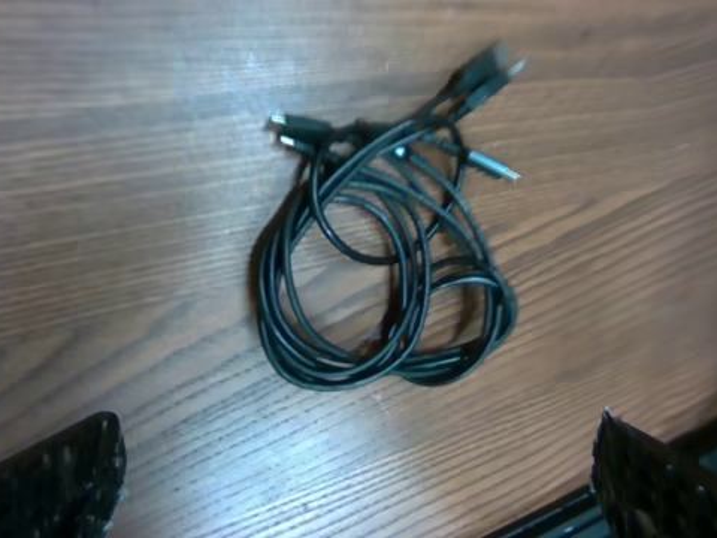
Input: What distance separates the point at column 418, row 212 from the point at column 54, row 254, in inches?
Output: 6.9 inches
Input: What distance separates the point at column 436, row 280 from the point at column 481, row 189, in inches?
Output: 2.4 inches
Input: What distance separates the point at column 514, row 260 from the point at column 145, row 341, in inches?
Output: 8.3 inches
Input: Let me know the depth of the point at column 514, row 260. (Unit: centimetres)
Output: 29.7 centimetres
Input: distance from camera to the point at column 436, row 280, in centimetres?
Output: 27.1 centimetres
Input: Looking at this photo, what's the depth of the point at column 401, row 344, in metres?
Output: 0.259 metres
